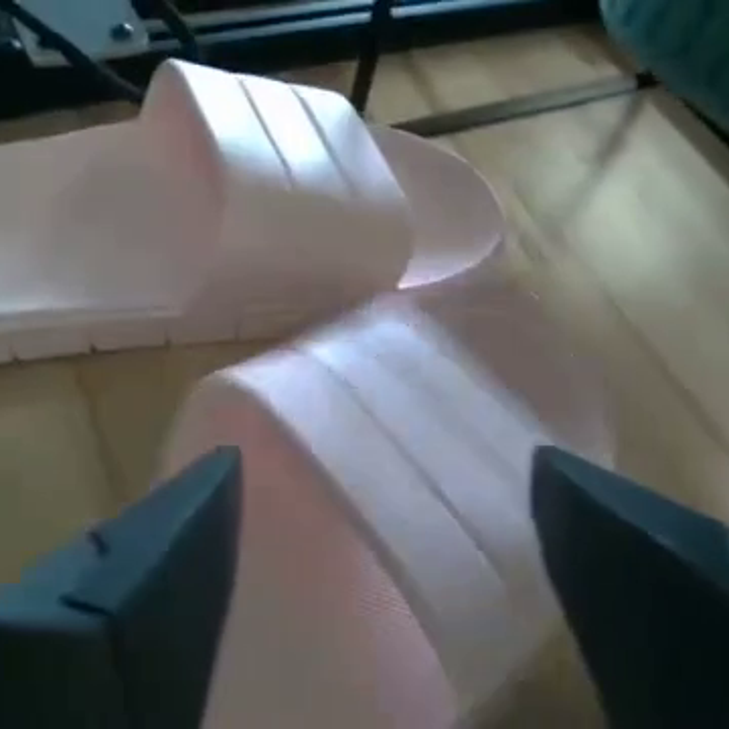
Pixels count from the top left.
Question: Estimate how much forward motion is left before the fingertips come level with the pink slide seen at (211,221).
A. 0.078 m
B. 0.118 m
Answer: B

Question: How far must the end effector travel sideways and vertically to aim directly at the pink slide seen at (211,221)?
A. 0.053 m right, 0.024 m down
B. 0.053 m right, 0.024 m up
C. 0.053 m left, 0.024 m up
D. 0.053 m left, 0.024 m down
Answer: C

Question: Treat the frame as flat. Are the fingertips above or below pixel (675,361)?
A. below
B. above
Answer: A

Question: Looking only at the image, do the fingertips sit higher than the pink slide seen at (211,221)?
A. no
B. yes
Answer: A

